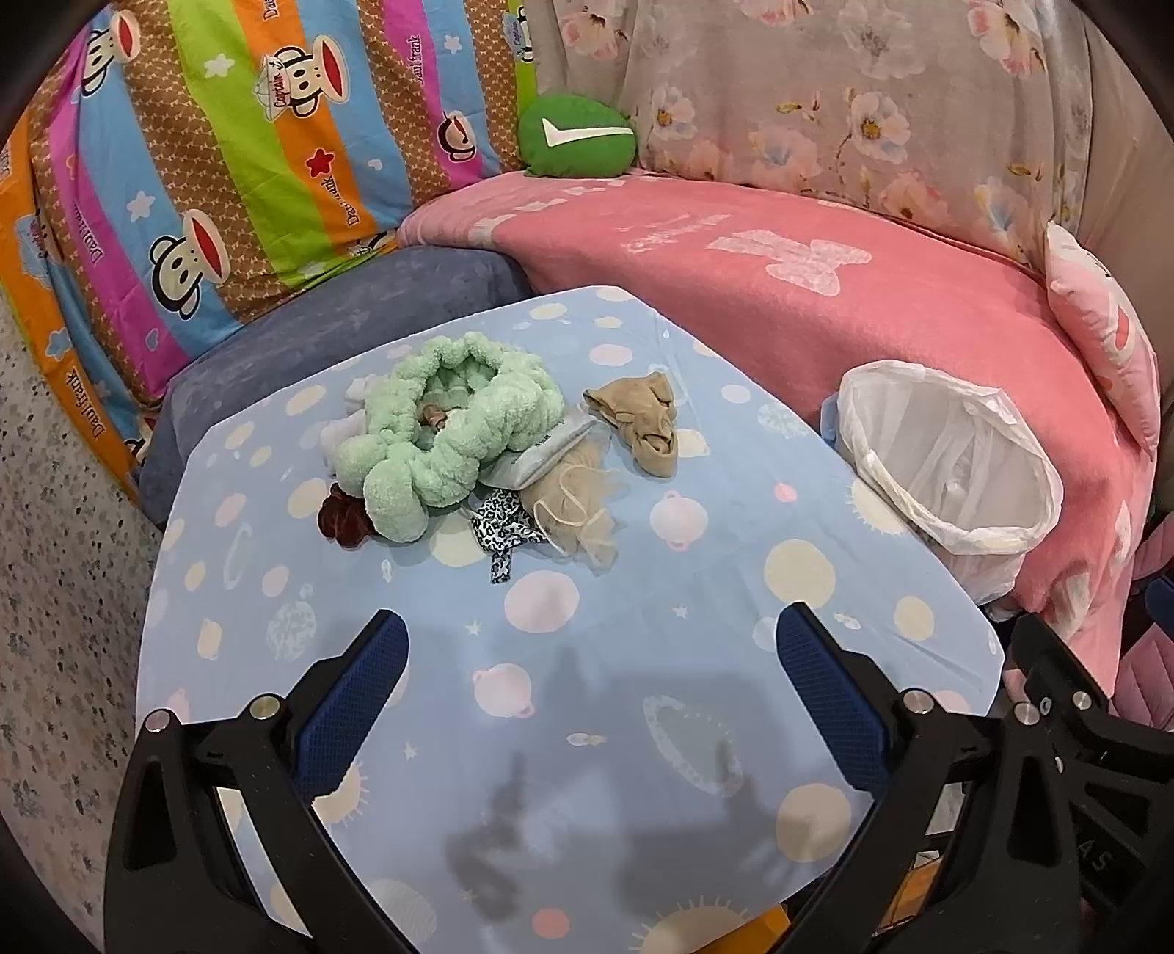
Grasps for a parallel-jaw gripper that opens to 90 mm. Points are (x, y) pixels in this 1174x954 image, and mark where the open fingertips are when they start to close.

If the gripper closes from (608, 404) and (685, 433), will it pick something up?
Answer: No

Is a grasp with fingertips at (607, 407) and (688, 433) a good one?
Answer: No

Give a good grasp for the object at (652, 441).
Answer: [[606, 434], [681, 404]]

